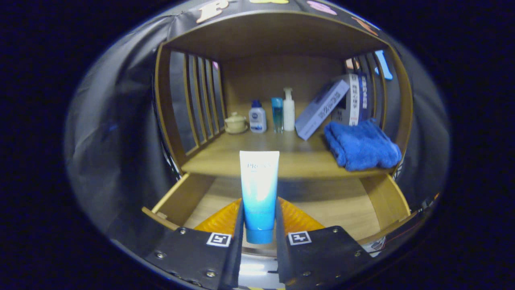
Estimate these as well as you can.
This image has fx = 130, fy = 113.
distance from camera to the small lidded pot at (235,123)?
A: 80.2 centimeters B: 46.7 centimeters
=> B
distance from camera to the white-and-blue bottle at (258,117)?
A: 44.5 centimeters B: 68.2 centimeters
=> A
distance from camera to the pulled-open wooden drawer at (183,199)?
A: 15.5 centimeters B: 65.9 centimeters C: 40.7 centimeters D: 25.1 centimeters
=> D
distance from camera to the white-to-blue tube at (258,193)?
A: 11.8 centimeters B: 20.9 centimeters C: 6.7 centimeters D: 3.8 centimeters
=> A
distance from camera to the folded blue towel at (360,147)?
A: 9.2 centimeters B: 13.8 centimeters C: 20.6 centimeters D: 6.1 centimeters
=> C
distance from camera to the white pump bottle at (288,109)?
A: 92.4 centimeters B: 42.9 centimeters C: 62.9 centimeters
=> B
